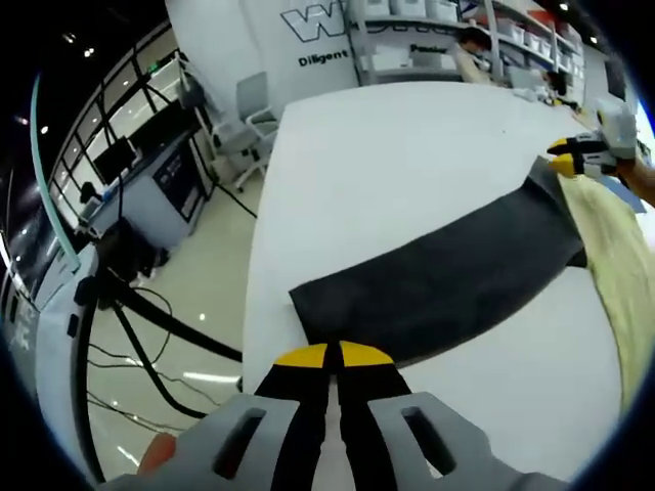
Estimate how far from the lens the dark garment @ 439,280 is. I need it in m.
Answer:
The distance from the camera to the dark garment @ 439,280 is 0.147 m.
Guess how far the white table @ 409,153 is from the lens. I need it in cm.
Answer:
Along the camera's viewing axis, the white table @ 409,153 is 29.1 cm out.
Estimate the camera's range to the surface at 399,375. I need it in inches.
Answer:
The surface at 399,375 sits 2.9 in from the camera.
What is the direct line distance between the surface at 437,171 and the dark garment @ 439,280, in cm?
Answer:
Between the surface at 437,171 and the dark garment @ 439,280, the distance is 17.3 cm.
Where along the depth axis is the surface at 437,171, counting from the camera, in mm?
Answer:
From where the picture was taken, the surface at 437,171 is about 252 mm away.
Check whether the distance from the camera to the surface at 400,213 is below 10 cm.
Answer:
No
